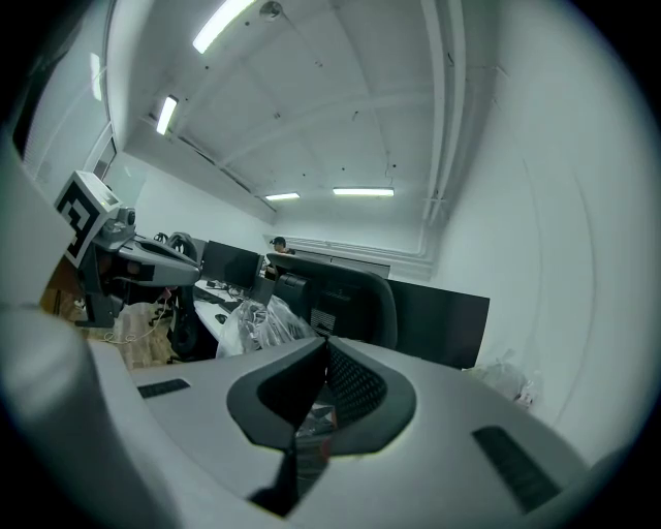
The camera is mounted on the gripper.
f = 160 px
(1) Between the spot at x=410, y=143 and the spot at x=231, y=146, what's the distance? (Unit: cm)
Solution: They're about 356 cm apart.
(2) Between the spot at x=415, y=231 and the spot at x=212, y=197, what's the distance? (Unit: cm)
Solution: Around 506 cm, point to point.
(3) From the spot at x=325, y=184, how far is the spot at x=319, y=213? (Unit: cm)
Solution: The distance is about 90 cm.
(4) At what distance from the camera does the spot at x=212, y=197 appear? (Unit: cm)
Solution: Roughly 333 cm from the viewpoint.
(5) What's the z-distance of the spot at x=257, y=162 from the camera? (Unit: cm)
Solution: It's 315 cm away.
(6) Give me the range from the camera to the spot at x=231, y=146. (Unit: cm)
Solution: 264 cm.
